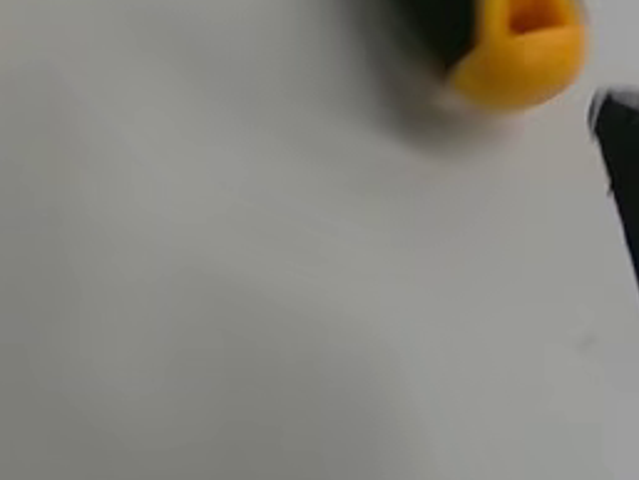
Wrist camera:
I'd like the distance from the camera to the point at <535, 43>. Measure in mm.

148 mm

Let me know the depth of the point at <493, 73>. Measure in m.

0.150 m

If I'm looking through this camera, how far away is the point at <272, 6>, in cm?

16.4 cm

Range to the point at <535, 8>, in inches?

6.0 in

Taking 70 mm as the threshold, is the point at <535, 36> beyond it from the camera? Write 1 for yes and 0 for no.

1

